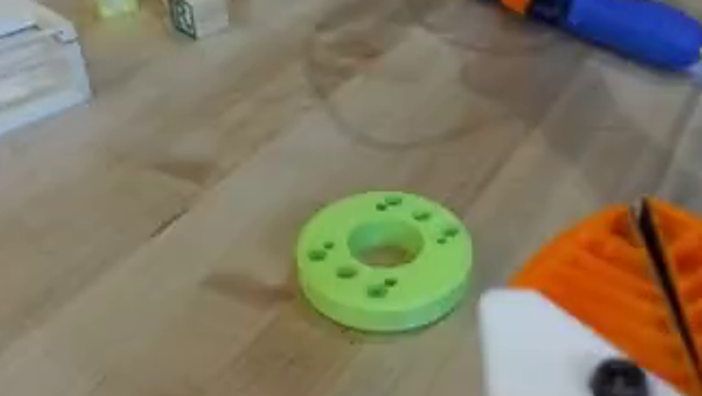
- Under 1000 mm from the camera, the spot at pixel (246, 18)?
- Yes.
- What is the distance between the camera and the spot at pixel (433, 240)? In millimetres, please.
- 398 mm.
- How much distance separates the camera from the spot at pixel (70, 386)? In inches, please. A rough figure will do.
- The spot at pixel (70, 386) sits about 14 in away.
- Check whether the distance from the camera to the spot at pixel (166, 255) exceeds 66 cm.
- No.
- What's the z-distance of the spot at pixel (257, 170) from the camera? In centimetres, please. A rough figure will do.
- Estimated at 48 cm.
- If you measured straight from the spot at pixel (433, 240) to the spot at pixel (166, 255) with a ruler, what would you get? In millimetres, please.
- That's roughly 138 mm.
